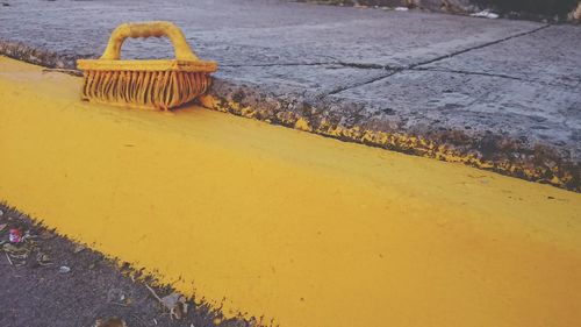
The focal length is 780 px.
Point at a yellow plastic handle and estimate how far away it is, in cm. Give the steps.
Pixel: (149, 33)
Endpoints: (109, 38), (186, 41)
Size in the image = sqrt((186 - 109)^2 + (41 - 38)^2) = 77 px
Actual size ≈ 10.0 cm
Depth = focal length * actual size / size in the image = 780 * 10.0 / 77 = 101.3 cm
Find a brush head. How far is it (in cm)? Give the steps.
Pixel: (145, 82)
Endpoints: (84, 83), (210, 82)
Size in the image = sqrt((210 - 84)^2 + (83 - 82)^2) = 126 px
Actual size ≈ 16.5 cm
Depth = focal length * actual size / size in the image = 780 * 16.5 / 126 = 102.1 cm
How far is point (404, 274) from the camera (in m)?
0.807
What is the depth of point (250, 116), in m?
1.010
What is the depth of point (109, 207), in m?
1.023
